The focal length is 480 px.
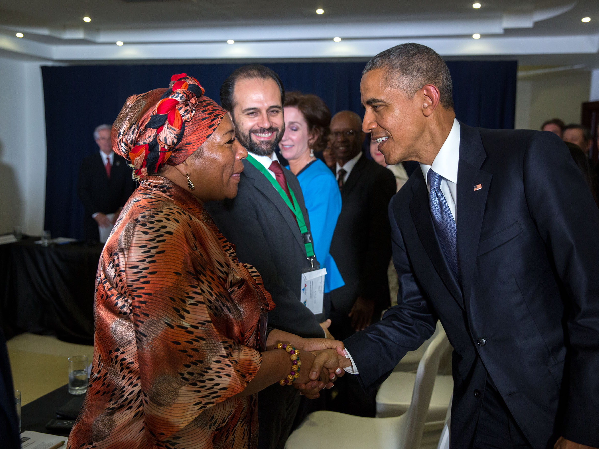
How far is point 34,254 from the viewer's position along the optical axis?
500 centimetres

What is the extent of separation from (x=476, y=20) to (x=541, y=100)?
3.81 m

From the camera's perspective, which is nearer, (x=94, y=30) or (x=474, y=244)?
(x=474, y=244)

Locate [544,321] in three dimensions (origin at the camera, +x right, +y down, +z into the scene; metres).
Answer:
(0.65, 0.26, 1.27)

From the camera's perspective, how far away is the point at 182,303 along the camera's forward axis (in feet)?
3.46

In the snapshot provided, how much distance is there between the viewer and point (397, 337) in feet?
5.72

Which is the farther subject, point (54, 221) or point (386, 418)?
point (54, 221)

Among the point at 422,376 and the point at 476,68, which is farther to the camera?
the point at 476,68

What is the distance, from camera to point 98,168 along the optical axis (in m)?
6.14

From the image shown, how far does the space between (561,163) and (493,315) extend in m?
0.43

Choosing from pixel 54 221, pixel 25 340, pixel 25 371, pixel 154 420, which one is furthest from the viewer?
pixel 54 221

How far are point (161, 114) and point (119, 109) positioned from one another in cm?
770

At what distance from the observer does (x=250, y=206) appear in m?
1.85

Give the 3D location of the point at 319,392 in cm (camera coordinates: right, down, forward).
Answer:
(8, 71, 206)

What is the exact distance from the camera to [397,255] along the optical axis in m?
1.67

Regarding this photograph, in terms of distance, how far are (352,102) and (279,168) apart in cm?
516

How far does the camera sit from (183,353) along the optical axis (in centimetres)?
105

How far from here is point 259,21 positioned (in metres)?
6.17

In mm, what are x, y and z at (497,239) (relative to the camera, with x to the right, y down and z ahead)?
(524, 39, 1275)

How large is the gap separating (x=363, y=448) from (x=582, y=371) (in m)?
1.16

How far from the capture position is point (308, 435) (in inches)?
83.5

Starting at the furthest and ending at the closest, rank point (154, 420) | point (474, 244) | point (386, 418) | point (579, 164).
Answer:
point (386, 418) > point (579, 164) > point (474, 244) > point (154, 420)

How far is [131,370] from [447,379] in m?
2.11
